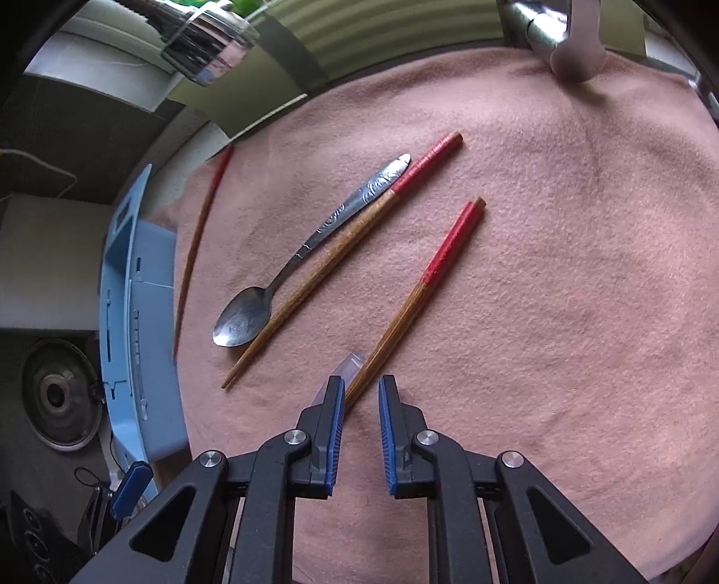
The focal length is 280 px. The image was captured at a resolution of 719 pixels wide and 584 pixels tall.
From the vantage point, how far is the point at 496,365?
0.11 m

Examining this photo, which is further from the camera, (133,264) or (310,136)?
(133,264)

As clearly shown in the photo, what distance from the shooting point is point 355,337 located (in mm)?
140

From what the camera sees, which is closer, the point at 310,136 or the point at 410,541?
the point at 410,541

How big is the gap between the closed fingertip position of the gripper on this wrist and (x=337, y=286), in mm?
55

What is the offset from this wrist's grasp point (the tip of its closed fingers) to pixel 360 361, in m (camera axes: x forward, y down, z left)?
(0.009, -0.012, 0.001)

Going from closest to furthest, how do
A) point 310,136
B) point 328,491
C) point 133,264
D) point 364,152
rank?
point 328,491
point 364,152
point 310,136
point 133,264

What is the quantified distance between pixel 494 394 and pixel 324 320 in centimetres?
9.4

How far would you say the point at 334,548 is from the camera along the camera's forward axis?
0.461 feet

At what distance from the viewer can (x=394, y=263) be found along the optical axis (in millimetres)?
132

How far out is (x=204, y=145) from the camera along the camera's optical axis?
0.29 metres

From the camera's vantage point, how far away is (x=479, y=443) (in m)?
0.11

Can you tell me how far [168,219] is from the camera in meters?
0.29

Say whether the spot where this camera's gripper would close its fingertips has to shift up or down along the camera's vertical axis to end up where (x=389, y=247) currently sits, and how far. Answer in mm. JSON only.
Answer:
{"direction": "up", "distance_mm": 68}

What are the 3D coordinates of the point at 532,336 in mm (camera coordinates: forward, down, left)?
(103, 10, -74)

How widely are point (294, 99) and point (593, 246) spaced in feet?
0.92

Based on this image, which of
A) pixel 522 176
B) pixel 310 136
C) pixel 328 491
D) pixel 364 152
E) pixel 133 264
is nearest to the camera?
pixel 328 491

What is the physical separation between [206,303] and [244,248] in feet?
0.21

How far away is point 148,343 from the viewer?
209 mm

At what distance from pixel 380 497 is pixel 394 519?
17 millimetres

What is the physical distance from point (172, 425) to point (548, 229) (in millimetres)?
335

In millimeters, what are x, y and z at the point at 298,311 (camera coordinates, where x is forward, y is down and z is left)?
(156, -1, 36)

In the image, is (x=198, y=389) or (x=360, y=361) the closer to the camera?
(x=360, y=361)

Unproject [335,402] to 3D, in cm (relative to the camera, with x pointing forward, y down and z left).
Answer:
(10.2, 3.4, 1.0)

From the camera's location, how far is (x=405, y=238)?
13.0cm

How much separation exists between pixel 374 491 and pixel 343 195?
0.548 feet

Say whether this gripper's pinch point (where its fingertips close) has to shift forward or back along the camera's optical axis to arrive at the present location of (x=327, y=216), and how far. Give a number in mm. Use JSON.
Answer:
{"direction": "forward", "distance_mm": 21}
